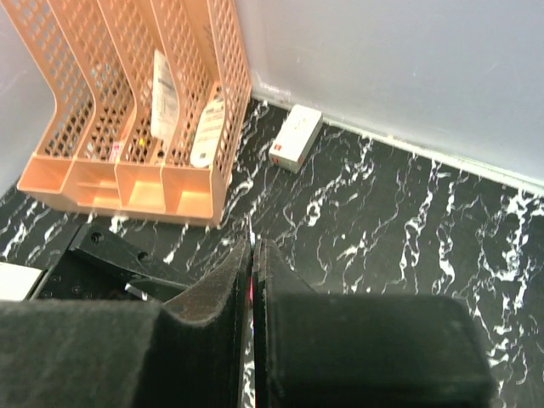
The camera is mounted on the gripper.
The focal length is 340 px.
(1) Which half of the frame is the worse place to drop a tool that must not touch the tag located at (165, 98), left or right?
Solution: Left
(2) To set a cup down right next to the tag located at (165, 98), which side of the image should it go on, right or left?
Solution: Left
